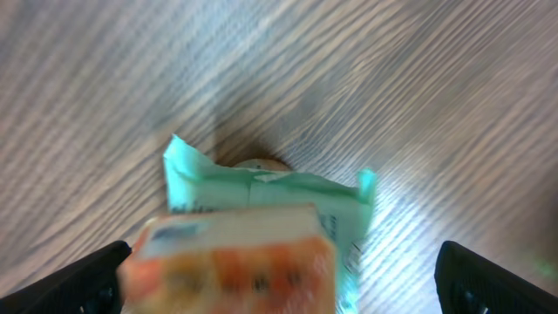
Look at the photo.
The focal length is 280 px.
Query: how much distance between gripper fingers and the packet at 262,230
Use cm.
Result: Around 1.9 cm to the packet at 262,230.
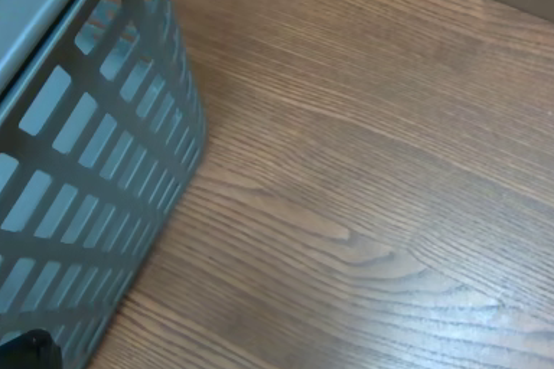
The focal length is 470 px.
Query: how much distance between gripper fingers and the basket at 0,121
Use cm.
Result: Around 10.8 cm to the basket at 0,121.
